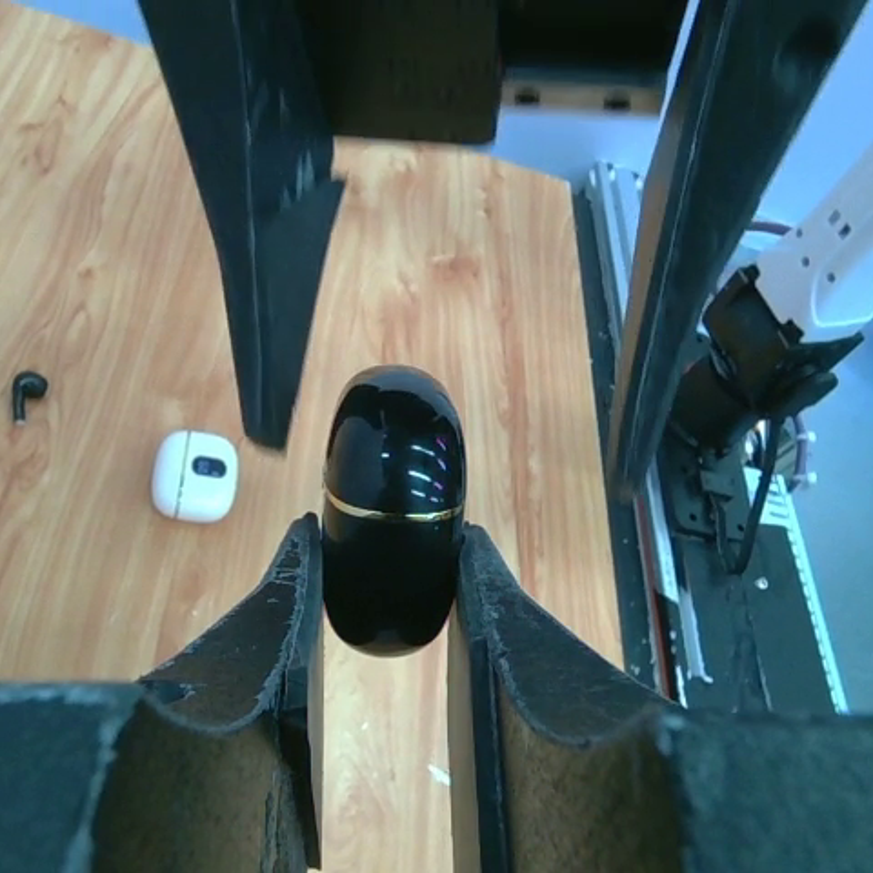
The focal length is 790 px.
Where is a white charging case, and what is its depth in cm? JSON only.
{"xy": [199, 459], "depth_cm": 43.5}
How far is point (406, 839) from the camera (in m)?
0.387
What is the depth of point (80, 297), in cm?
49.5
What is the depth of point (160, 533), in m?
0.430
